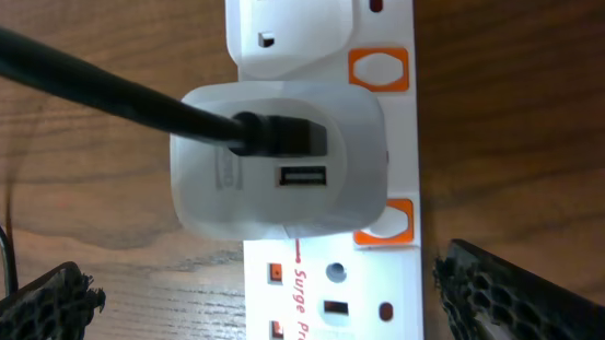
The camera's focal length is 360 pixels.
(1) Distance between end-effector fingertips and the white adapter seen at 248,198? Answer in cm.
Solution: 2 cm
